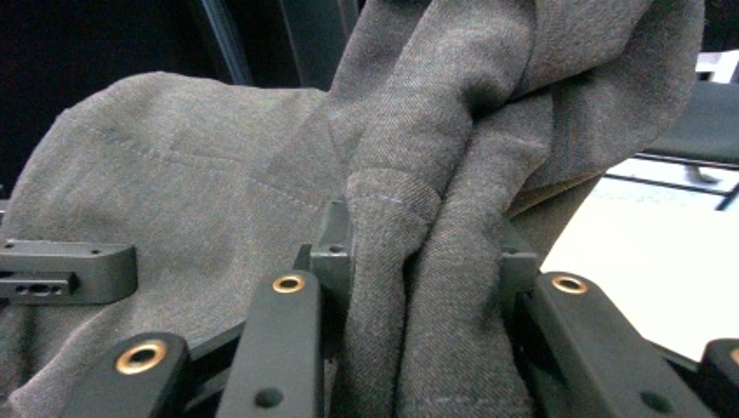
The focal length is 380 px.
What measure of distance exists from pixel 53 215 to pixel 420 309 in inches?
5.49

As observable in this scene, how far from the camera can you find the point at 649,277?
36.4cm

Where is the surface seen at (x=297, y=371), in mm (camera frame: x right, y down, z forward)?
(-10, 23, 53)

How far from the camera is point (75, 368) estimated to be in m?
0.114

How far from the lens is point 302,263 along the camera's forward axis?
0.094 meters

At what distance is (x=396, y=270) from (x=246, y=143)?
102mm

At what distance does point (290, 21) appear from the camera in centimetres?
137.8

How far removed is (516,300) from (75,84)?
139.8 cm

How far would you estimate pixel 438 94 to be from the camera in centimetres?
8.2

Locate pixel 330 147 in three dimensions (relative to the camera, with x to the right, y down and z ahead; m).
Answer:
(-0.013, -0.022, 0.131)

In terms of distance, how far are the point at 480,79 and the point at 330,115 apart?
0.061 m

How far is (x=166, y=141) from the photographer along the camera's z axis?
153 mm

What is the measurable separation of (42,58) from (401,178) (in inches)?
52.93

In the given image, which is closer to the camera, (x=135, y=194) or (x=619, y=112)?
(x=619, y=112)

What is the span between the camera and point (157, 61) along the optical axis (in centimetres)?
127.8

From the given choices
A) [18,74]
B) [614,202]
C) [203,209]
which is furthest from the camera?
[18,74]

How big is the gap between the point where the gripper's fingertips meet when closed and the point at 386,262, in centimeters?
3.9

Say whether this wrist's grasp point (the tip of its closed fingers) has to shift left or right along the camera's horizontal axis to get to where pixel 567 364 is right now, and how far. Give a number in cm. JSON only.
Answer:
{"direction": "right", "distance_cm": 2.3}

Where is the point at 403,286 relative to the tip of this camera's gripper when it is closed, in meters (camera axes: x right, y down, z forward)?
(-0.002, 0.007, -0.037)

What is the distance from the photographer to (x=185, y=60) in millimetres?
1367

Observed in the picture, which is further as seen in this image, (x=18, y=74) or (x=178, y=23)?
(x=178, y=23)

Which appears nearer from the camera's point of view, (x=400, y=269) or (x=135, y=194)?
(x=400, y=269)

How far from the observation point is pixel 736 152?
75.1cm

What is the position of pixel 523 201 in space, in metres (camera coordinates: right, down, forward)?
(0.044, -0.003, 0.106)

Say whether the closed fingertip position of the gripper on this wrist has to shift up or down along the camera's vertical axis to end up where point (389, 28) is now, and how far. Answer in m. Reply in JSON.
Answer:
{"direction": "up", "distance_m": 0.061}

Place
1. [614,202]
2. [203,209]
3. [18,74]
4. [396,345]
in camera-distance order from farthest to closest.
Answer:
[18,74] → [614,202] → [203,209] → [396,345]

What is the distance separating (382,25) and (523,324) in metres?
0.089
